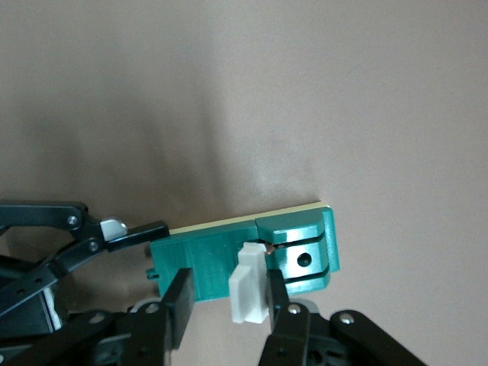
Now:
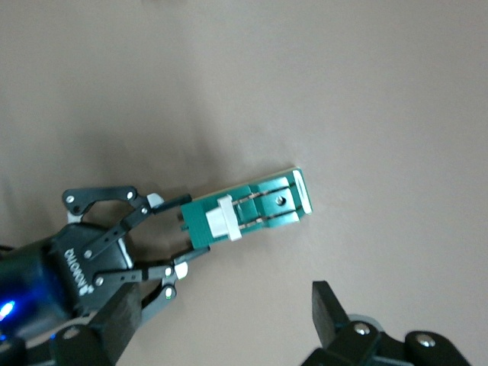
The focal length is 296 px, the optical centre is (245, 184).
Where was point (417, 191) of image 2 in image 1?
[471, 252]
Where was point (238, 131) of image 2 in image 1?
[249, 141]
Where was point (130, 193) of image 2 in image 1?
[73, 218]
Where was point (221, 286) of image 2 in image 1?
[195, 352]
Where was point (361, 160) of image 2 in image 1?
[407, 203]
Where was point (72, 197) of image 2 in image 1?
out of view
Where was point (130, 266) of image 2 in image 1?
[56, 328]
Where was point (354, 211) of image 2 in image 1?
[389, 270]
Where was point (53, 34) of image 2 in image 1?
out of view
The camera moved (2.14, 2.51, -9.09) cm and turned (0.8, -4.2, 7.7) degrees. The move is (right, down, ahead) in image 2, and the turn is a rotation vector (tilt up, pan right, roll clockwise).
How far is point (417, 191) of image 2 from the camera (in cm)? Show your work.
Match in image 1: (471, 252)
Lens distortion: small
Corrected for the turn = (471, 252) rotated by (-0.8, 4.2, -7.7) degrees = (516, 226)
Disparity in x = 516 - 417 = 99 px
Pixels from centre = 516 - 245 = 271 px
Depth = (focal length · move right - pixels from centre · move ahead) / disparity = (296 · 2.14 - 271 · (-9.09)) / 99 = (633.44 - (-2463.39)) / 99 = 3096.83 / 99 = 31.3 cm
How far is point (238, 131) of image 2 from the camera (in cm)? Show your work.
Match in image 1: (249, 141)
Lens distortion: small
Corrected for the turn = (249, 141) rotated by (-0.8, 4.2, -7.7) degrees = (265, 143)
Disparity in x = 265 - 238 = 27 px
Pixels from centre = 265 - 245 = 20 px
Depth = (focal length · move right - pixels from centre · move ahead) / disparity = (296 · 2.14 - 20 · (-9.09)) / 27 = (633.44 - (-181.8)) / 27 = 815.24 / 27 = 30.2 cm
